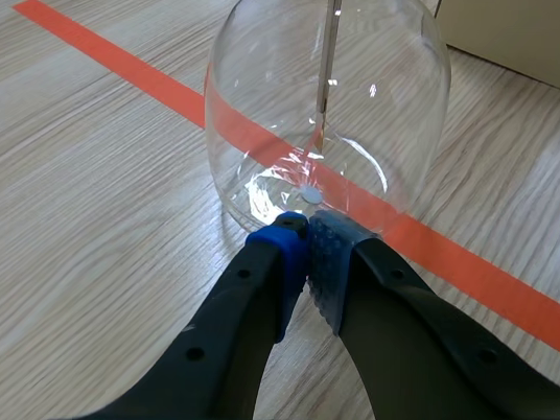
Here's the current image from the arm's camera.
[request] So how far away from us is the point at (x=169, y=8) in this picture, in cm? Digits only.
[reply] 31.2
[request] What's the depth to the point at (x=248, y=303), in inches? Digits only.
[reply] 3.8
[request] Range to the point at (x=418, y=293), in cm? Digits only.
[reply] 9.9
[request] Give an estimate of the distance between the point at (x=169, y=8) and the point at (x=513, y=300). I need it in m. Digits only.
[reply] 0.299
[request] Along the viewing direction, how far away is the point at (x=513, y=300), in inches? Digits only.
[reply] 6.6
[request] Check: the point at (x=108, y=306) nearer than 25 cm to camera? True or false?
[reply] true
